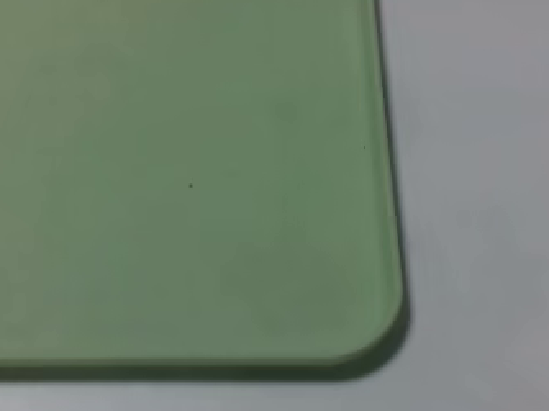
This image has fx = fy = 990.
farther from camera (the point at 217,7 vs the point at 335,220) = The point at 217,7.
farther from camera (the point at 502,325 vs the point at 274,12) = The point at 274,12.
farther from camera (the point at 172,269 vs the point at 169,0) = The point at 169,0.
